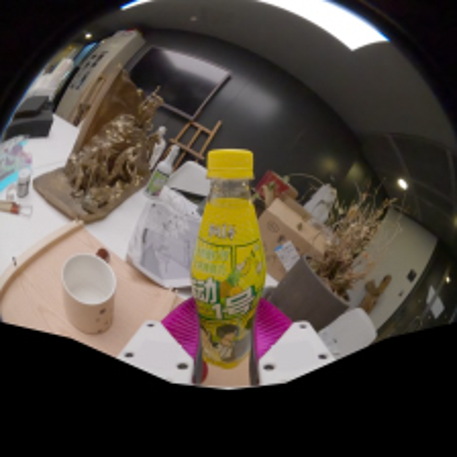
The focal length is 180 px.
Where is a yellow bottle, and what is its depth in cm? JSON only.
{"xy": [229, 260], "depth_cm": 10.6}
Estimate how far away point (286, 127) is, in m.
2.102
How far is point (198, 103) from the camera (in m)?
1.864
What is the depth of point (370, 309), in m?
2.215
